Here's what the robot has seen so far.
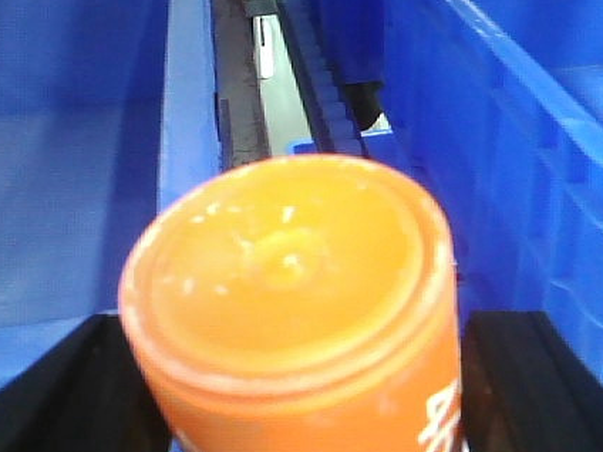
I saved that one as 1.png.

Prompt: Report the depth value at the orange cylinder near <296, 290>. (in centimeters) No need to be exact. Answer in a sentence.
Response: The range from the camera to the orange cylinder near <296, 290> is 9 cm.

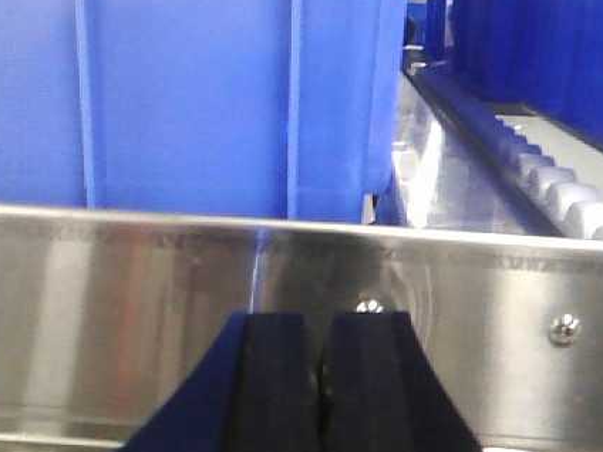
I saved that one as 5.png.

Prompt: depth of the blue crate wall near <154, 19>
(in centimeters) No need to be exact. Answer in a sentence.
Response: The camera is separated from the blue crate wall near <154, 19> by 22 cm.

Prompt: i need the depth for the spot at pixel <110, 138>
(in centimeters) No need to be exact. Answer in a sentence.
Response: The range from the camera to the spot at pixel <110, 138> is 23 cm.

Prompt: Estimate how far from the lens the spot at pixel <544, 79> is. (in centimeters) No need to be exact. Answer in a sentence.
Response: The estimated depth of the spot at pixel <544, 79> from the camera is 55 cm.

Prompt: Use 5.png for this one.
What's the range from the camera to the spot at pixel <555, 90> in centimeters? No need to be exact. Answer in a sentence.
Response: The distance from the camera to the spot at pixel <555, 90> is 52 cm.

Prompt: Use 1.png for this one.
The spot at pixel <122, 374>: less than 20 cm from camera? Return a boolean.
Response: True

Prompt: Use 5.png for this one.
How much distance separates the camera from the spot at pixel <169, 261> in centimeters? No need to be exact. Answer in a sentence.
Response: The picture puts the spot at pixel <169, 261> at a depth of 23 cm.

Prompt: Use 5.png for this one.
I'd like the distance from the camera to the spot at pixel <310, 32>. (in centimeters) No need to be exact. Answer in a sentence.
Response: Looking through the camera, the spot at pixel <310, 32> is about 22 cm away.

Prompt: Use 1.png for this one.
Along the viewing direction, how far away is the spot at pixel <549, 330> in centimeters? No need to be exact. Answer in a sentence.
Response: From the lens, the spot at pixel <549, 330> is about 10 cm away.

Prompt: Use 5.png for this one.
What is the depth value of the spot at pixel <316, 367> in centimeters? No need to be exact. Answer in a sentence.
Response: Seen from the camera, the spot at pixel <316, 367> lies at a depth of 10 cm.

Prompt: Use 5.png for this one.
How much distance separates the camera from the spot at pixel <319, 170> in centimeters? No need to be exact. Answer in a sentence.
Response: The picture puts the spot at pixel <319, 170> at a depth of 24 cm.

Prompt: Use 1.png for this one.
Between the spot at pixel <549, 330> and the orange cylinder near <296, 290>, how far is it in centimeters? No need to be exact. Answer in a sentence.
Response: In the real scene, the orange cylinder near <296, 290> and the spot at pixel <549, 330> are separated by 4 cm, point to point.

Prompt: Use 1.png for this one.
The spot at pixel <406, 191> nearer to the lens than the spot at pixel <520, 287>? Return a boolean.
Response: True

